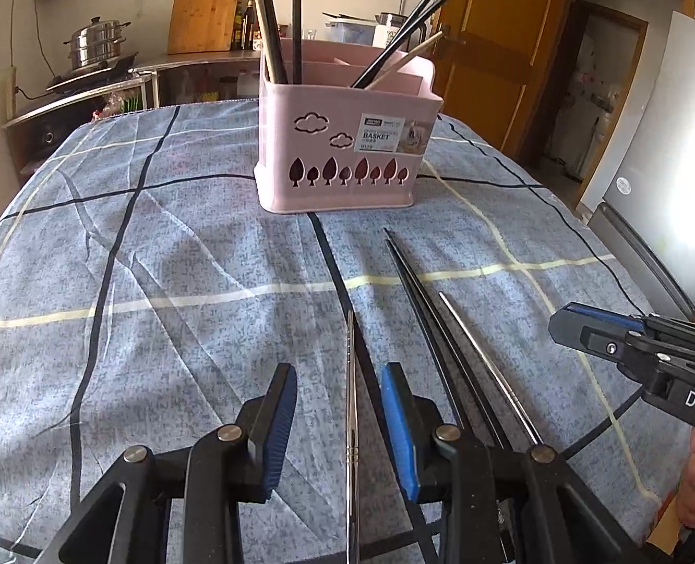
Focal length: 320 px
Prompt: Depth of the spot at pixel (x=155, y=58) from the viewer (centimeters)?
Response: 97.7 centimeters

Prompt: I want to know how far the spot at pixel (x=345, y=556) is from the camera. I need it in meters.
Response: 0.101 meters

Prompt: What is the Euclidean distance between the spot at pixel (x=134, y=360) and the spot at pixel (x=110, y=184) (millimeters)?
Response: 229 millimeters

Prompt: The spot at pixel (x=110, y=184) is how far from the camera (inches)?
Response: 10.2 inches

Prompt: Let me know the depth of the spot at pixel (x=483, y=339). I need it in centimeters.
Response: 20.0 centimeters

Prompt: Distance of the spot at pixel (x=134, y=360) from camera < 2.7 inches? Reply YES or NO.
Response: NO

